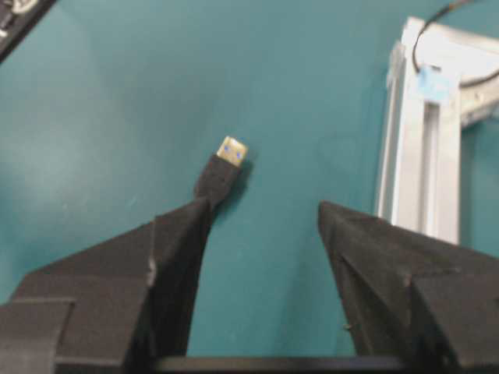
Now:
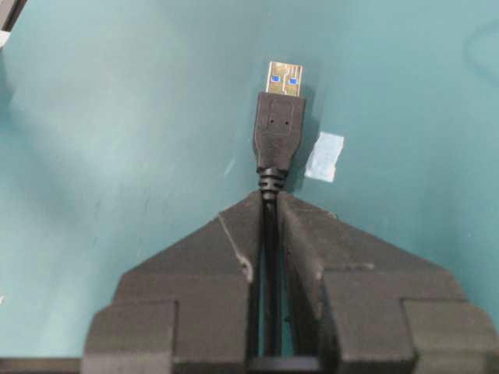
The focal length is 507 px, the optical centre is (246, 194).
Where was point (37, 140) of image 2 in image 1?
out of view
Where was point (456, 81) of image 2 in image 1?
[279, 207]
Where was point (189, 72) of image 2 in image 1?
[105, 179]
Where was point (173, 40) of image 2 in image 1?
[98, 157]
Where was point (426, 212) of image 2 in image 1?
[250, 286]
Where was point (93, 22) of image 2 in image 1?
[45, 139]
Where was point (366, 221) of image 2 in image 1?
[209, 288]
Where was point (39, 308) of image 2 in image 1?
out of view
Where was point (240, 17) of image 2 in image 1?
[146, 150]
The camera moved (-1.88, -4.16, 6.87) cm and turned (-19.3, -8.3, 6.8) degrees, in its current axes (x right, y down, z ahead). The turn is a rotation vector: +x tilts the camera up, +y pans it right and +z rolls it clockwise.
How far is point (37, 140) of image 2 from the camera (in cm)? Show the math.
Same point in image 1: out of view, so can't triangulate
Estimated depth ≈ 15.7 cm
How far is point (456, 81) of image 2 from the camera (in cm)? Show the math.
Same point in image 1: (279, 207)
Lens distortion: small
With the camera's turn undone = (279, 207) rotated by (19.3, 8.3, -6.8) degrees = (349, 20)
Shift in x = 349 − 456 = -107 px
Pixels from centre = 349 − 246 = 103 px
Depth = (focal length × move right − pixels from centre × move ahead) / shift = (507 × (-1.88) − 103 × 6.87) / (-107) = (-953.16 − 707.61) / (-107) = -1660.77 / (-107) = 15.5 cm
